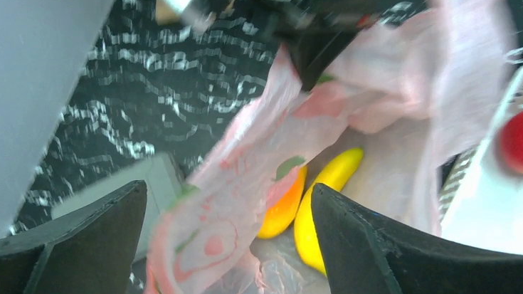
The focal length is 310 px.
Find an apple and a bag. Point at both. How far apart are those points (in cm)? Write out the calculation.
Apple: pixel (519, 135), depth ≈ 33.1 cm
Bag: pixel (412, 95), depth ≈ 24.0 cm
Offset in the image plane ≈ 17.5 cm
Depth offset = 33.1 - 24.0 = 9.1 cm
Total distance = √(offset in the image plane² + depth offset²) = √(17.5² + 9.1²) = 19.7 cm
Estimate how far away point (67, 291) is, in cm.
8.0
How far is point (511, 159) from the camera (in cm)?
34.2
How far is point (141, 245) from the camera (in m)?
0.405
